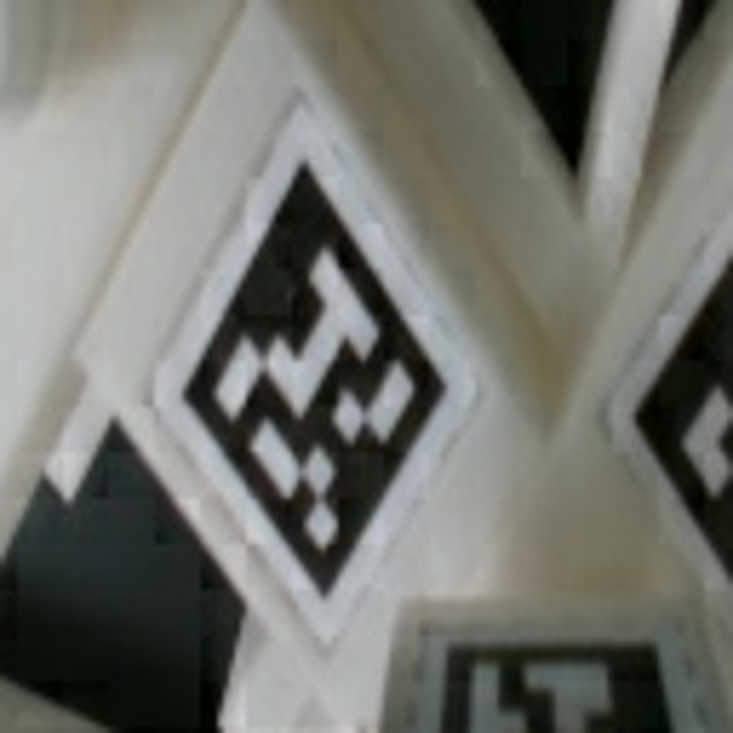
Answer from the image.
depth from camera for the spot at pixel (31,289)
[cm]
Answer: 10.0 cm.
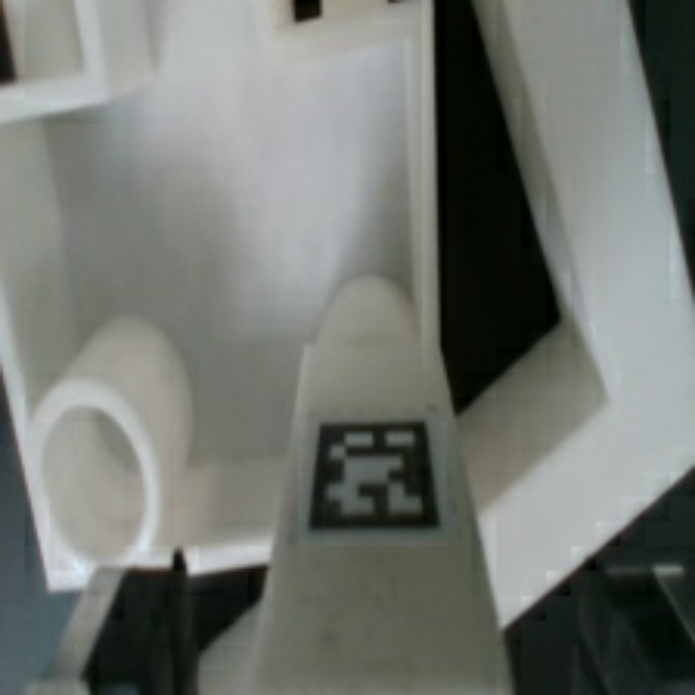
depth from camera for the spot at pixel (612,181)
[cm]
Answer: 10.5 cm.
